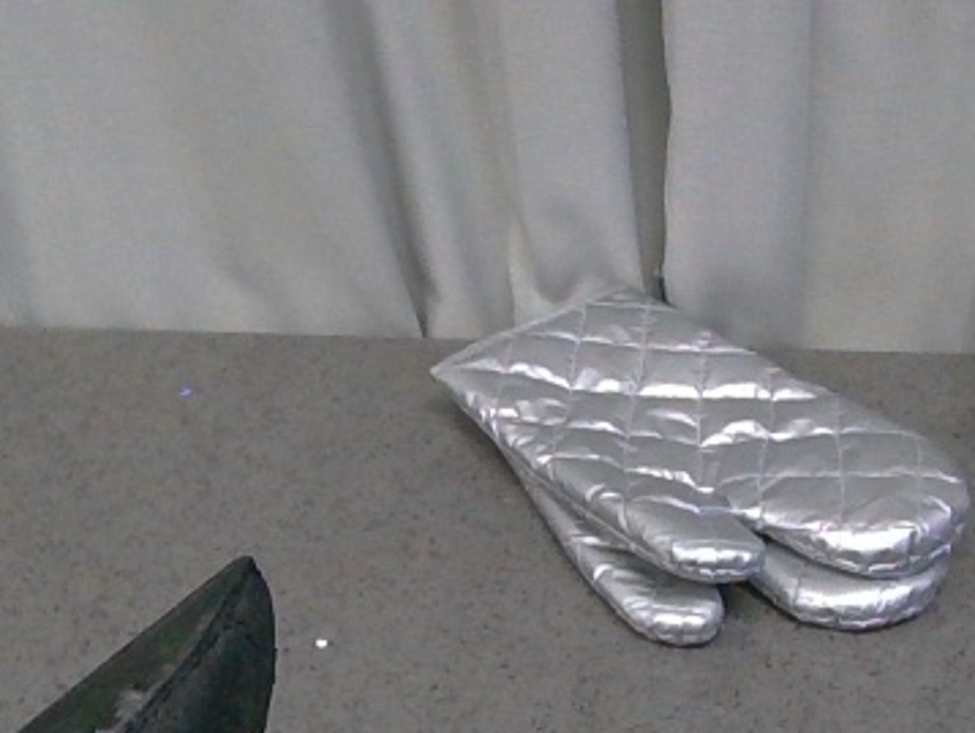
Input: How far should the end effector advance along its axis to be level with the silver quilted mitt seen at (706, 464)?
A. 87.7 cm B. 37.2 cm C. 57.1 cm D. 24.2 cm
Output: B
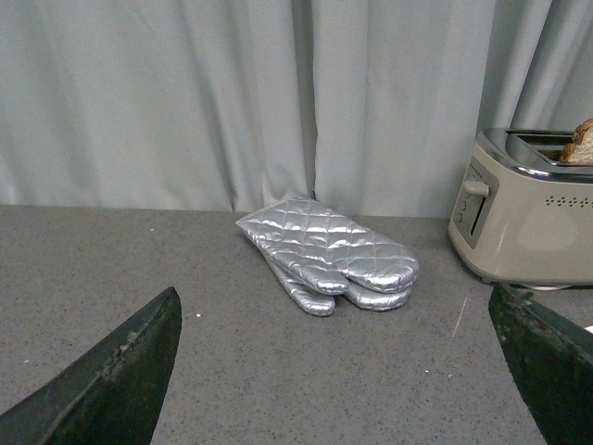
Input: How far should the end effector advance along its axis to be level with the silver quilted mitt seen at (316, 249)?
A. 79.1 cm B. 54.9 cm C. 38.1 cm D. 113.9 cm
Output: C
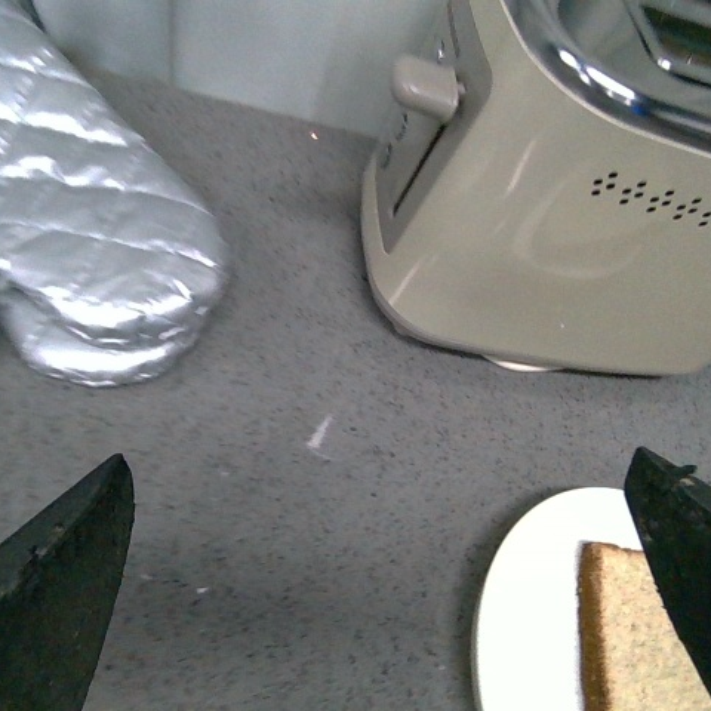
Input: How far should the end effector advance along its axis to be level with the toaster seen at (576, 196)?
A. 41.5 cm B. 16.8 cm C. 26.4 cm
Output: B
